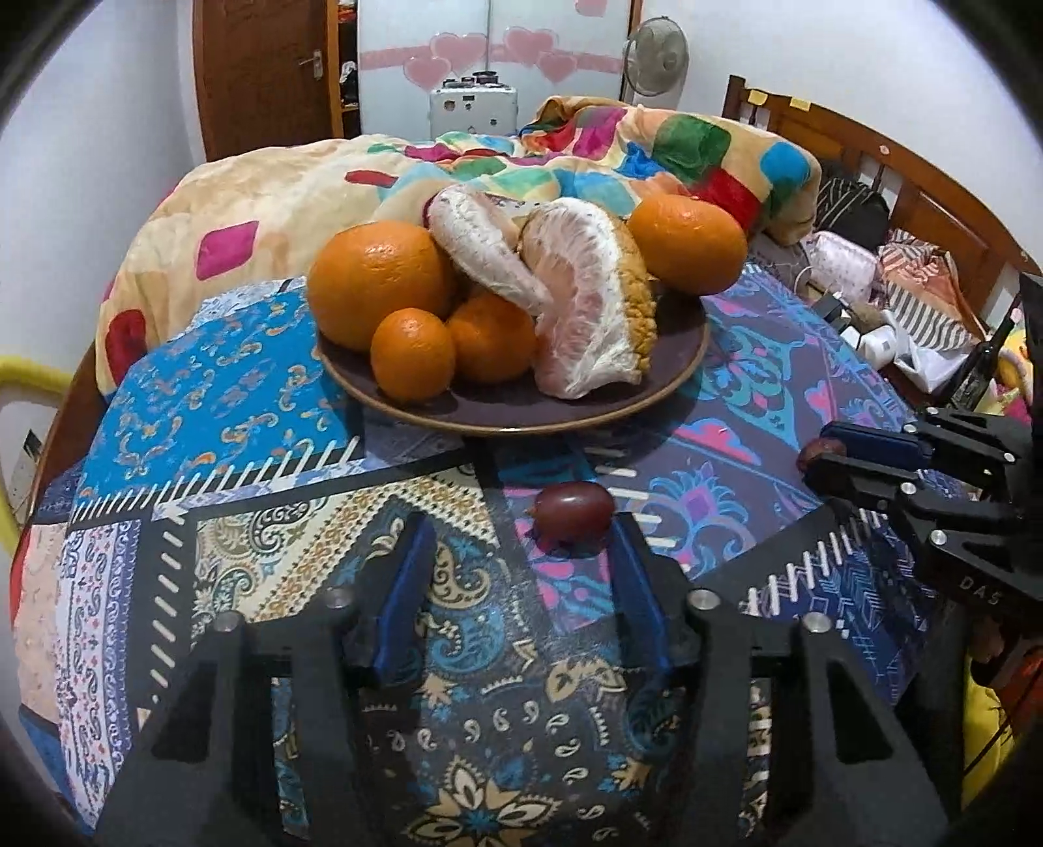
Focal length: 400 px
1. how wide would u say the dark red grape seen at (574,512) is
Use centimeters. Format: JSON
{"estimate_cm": 2.5}
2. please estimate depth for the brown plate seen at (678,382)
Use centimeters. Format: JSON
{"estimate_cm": 14.2}
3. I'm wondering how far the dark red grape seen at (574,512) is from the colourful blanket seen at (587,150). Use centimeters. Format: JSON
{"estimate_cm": 88.3}
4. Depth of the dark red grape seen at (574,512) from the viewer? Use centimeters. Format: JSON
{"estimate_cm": 11.5}
